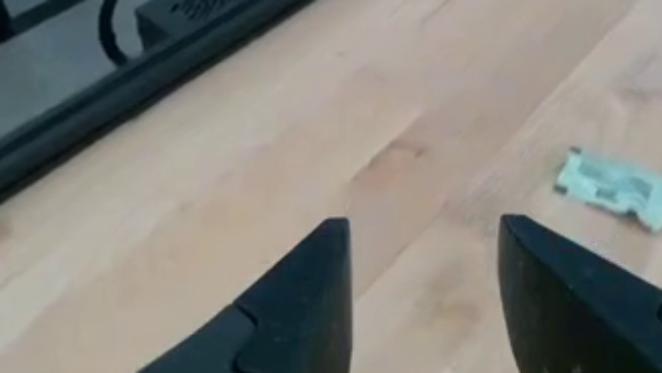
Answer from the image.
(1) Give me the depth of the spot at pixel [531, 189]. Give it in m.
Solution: 0.345
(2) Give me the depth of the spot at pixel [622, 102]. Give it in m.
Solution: 0.387
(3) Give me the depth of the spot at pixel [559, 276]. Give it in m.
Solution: 0.081
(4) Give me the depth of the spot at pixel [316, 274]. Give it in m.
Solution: 0.084
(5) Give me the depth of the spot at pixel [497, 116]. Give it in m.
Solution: 0.376
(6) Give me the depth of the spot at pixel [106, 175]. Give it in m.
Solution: 0.340
